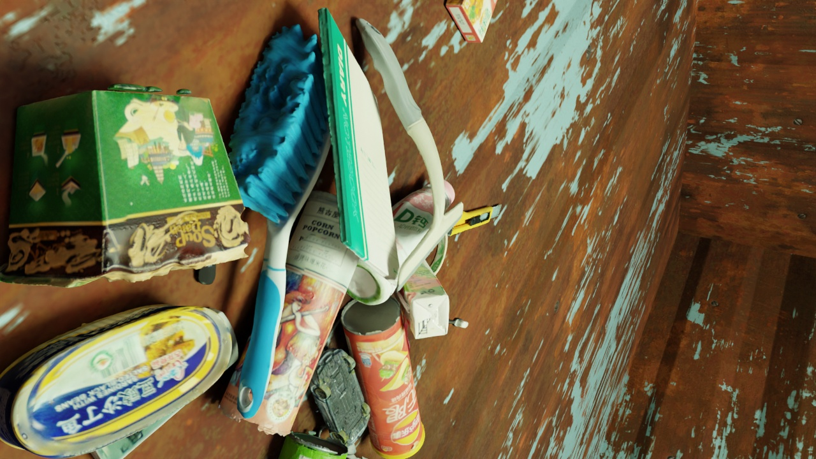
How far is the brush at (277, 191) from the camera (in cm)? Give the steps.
Opposite edges: (322, 74), (237, 409)
Physical size across the line of sight ≈ 28.6 cm
Apparent size = √((322 − 237)² + (409 − 74)²) = 346 px
Focal length ≈ 580 px
Distance from the camera = focal length × physical size ÷ apparent size = 580 × 28.6 ÷ 346 = 47.9 cm
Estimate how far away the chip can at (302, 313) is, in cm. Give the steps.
Opposite edges: (333, 194), (237, 420)
Physical size across the line of sight ≈ 22.9 cm
Apparent size = √((333 − 237)² + (420 − 194)²) = 246 px
Distance from the camera = focal length × physical size ÷ apparent size = 580 × 22.9 ÷ 246 = 54.0 cm
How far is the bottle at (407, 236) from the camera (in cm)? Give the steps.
Opposite edges: (446, 182), (368, 304)
Physical size across the line of sight ≈ 16.9 cm
Apparent size = √((446 − 368)² + (304 − 182)²) = 145 px
Distance from the camera = focal length × physical size ÷ apparent size = 580 × 16.9 ÷ 145 = 67.6 cm
